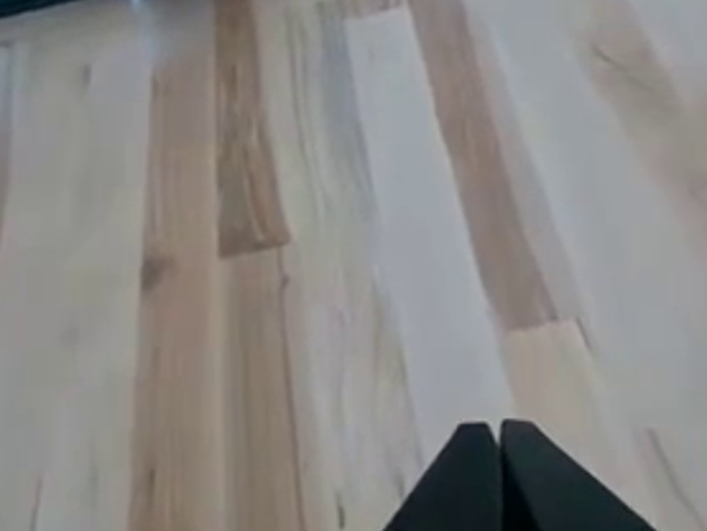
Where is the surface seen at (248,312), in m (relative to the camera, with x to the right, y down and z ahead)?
(-0.052, 0.025, 0.423)

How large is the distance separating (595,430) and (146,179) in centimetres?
30.1

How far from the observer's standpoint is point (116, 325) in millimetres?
436

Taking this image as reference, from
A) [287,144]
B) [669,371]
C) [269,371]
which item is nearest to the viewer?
[669,371]

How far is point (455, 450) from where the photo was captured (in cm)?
9.5

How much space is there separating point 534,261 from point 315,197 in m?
0.130

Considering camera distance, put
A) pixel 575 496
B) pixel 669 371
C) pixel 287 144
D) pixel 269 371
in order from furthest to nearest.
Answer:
pixel 287 144 → pixel 269 371 → pixel 669 371 → pixel 575 496

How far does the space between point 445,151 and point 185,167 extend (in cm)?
15.6

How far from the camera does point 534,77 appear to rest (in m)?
0.491

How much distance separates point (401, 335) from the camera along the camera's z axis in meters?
0.395

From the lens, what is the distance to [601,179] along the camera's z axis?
0.430m

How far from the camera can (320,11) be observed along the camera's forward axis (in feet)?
1.895

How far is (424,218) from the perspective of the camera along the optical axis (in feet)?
1.440

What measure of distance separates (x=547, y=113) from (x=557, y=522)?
0.421m

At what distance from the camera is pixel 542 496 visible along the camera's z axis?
0.262 ft

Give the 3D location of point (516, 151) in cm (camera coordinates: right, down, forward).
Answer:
(9.0, -6.1, 45.6)

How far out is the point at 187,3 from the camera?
615 mm

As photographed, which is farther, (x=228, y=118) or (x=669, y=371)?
(x=228, y=118)

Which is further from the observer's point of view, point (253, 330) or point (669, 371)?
point (253, 330)

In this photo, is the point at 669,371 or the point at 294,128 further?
the point at 294,128

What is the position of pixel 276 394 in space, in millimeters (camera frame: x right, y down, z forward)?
(-35, 61, 389)

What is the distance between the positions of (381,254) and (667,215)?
144 millimetres

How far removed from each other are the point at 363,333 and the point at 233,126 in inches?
7.21
